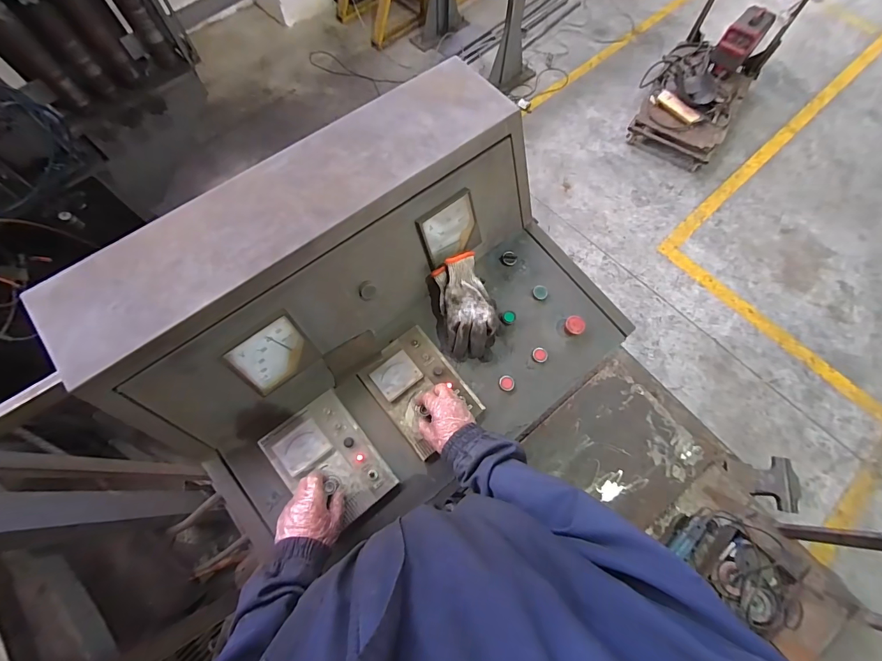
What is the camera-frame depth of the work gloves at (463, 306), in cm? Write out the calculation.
Edge pixels: (454, 255), (483, 360)
Actual size across the line of sight ~ 21.4 cm
Size in pixels = sqrt((483 - 454)**2 + (360 - 255)**2) = 109 px
Focal length ~ 380 px
Depth = focal length * actual size / size in pixels = 380 * 21.4 / 109 = 74.6 cm
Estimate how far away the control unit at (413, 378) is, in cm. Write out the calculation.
Edge pixels: (409, 328), (478, 415)
Actual size across the line of sight ~ 20.7 cm
Size in pixels = sqrt((478 - 409)**2 + (415 - 328)**2) = 111 px
Depth = focal length * actual size / size in pixels = 380 * 20.7 / 111 = 70.9 cm
